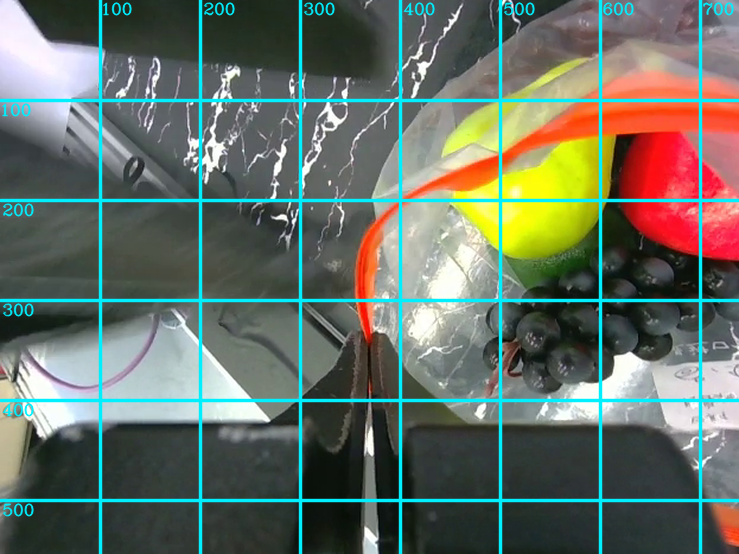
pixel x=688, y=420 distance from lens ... 26.9 centimeters
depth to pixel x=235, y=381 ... 50.0 centimeters
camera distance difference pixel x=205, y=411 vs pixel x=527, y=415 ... 21.4 centimeters
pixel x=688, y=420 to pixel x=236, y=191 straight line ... 42.1 centimeters
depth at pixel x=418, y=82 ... 34.7 centimeters
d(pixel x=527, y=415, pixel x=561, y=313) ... 13.0 centimeters
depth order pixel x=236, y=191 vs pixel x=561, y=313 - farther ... pixel x=236, y=191
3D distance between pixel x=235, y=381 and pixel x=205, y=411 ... 7.4 centimeters
